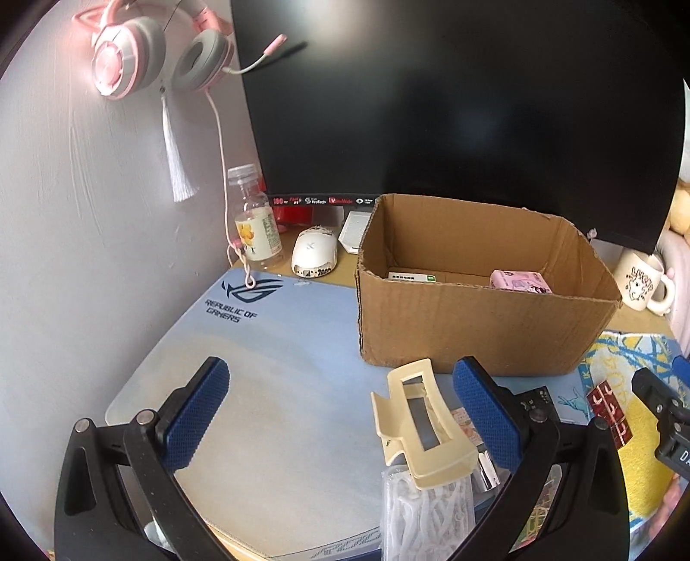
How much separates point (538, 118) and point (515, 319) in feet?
0.690

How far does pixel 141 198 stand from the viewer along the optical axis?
25.2 centimetres

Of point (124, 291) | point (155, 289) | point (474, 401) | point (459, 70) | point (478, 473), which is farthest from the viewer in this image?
point (155, 289)

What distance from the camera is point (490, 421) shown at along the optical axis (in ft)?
0.224

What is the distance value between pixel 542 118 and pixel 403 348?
271mm

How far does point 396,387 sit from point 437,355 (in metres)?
0.043

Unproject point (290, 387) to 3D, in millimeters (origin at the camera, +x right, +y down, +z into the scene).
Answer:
(-45, 93, 224)

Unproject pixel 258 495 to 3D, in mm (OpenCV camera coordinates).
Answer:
(-62, 157, 144)

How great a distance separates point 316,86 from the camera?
0.727 ft

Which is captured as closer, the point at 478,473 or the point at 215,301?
the point at 478,473

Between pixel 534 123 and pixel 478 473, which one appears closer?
pixel 478 473

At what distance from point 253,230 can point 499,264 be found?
1.065 feet

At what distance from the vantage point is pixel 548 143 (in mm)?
188

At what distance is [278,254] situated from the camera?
37.8cm

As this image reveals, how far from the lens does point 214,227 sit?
0.390 m

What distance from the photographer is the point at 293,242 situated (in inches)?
17.19

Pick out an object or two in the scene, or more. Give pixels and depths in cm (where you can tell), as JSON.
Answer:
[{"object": "white-and-green carton", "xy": [412, 276]}, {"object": "pink packet", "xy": [521, 282], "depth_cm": 23.4}, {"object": "monitor", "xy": [453, 108], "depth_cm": 20.4}]

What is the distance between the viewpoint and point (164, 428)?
0.056 meters
